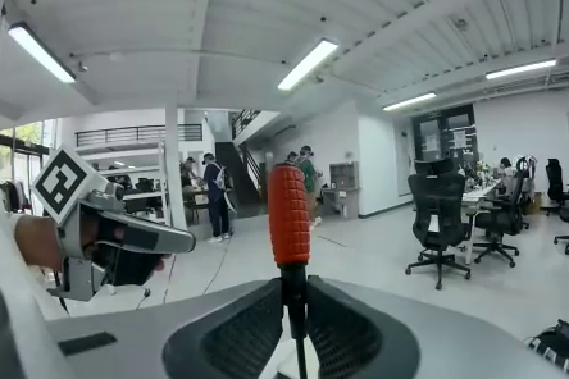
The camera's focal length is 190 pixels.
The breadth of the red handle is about 2.2 centimetres.
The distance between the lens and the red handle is 11.5 centimetres.
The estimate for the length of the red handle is 5.9 centimetres.
